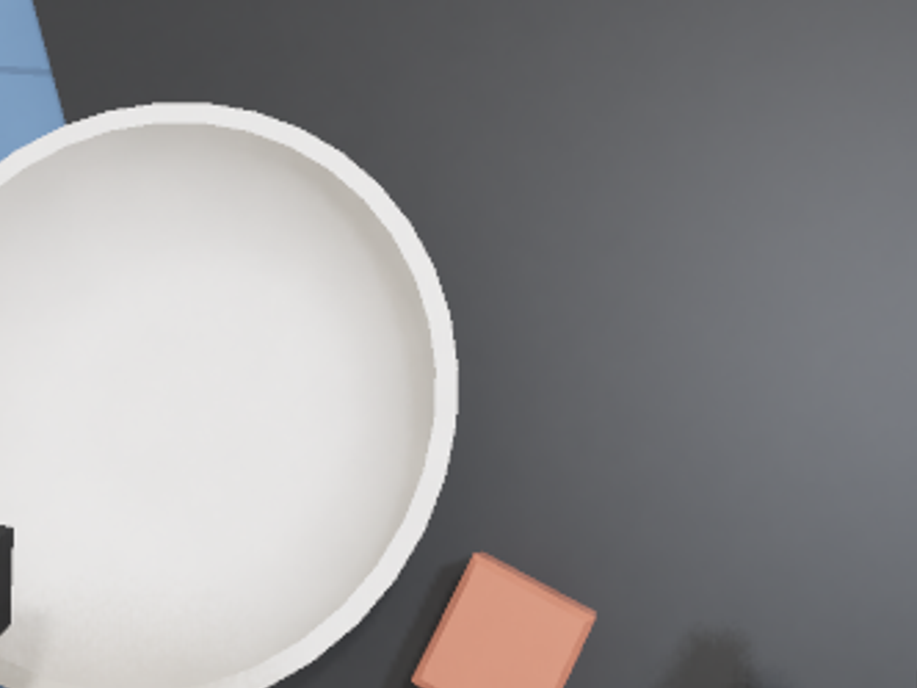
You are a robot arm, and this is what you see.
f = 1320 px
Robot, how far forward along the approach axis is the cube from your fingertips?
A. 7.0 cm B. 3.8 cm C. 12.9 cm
B.
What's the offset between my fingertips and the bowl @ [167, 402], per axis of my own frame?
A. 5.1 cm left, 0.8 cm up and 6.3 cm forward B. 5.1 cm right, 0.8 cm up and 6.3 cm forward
A.
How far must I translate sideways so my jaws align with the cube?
0.3 cm right
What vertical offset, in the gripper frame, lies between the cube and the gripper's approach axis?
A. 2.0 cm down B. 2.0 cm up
A.
